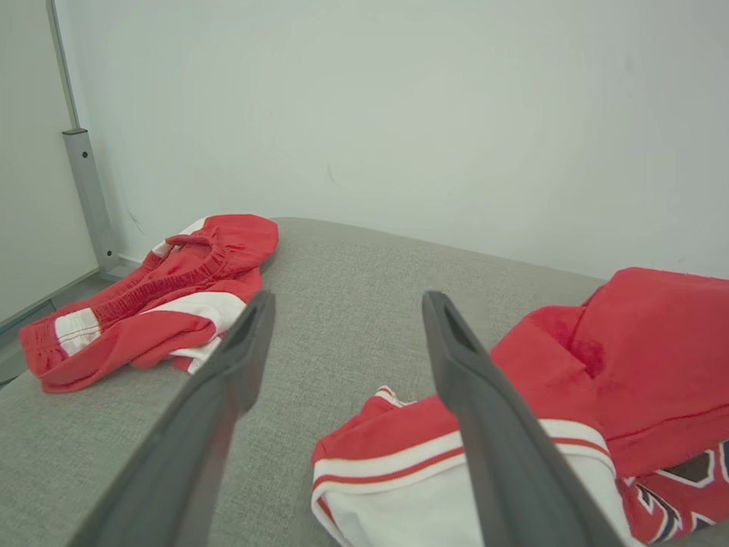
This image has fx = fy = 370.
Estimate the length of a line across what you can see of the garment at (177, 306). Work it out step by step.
Physical size ≈ 21.1 cm
Endpoints: (43, 390), (275, 246)
Apparent size = √((275 − 43)² + (390 − 246)²) = 273 px
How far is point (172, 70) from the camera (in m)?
0.625
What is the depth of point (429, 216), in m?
0.611
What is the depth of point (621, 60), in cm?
45.6
